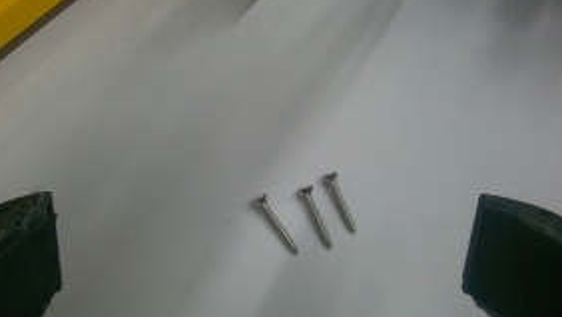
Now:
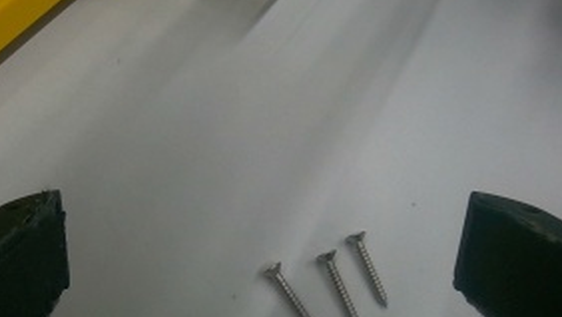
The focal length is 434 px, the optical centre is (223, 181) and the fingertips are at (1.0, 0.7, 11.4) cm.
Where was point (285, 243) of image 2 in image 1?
[270, 180]
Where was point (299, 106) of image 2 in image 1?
[284, 76]
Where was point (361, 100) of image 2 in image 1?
[338, 72]
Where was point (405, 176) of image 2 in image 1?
[373, 132]
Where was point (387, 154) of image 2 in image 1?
[358, 115]
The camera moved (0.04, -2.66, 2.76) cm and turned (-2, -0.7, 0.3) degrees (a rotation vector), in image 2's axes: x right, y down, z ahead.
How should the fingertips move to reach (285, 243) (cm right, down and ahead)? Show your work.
Match in image 1: (270, 180)
Lens distortion: small
With the camera's turn undone = (270, 180) rotated by (2, 0.7, -0.3) degrees = (275, 165)
Parallax in y = 165 − 243 = -78 px
Pixels from centre = 165 − 181 = -16 px
Depth = (focal length × move down − pixels from centre × move ahead) / parallax = (434 × (-2.66) − (-16) × 2.76) / (-78) = (-1154.44 − (-44.16)) / (-78) = -1110.28 / (-78) = 14.2 cm
Right of the camera = (x − centre x) × depth / focal length = (285 − 223) × 14.2 / 434 = 2.0 cm
Down from the camera = (y − centre y) × depth / focal length = (243 − 181) × 14.2 / 434 = 2.0 cm
Offset = (right, down, depth) − fingertips = (2.0, 2.0, 14.2) − (1.0, 0.7, 11.4) = (1.0, 1.3, 2.8) cm
Would closing now pinch that exact spot? no
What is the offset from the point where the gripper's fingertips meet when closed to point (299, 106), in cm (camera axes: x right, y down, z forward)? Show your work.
Match in image 1: (284, 76)
Lens distortion: small
With the camera's turn undone = (284, 76) rotated by (2, 0.7, -0.3) degrees = (289, 59)
Parallax in y = 59 − 106 = -47 px
Pixels from centre = 59 − 181 = -122 px
Depth = (focal length × move down − pixels from centre × move ahead) / parallax = (434 × (-2.66) − (-122) × 2.76) / (-47) = (-1154.44 − (-336.72)) / (-47) = -817.72 / (-47) = 17.4 cm
Right of the camera = (x − centre x) × depth / focal length = (299 − 223) × 17.4 / 434 = 3.0 cm
Down from the camera = (y − centre y) × depth / focal length = (106 − 181) × 17.4 / 434 = -3.0 cm
Offset = (right, down, depth) − fingertips = (3.0, -3.0, 17.4) − (1.0, 0.7, 11.4) = (2.0, -3.7, 6.0) cm
Would closing now pinch that exact spot? no
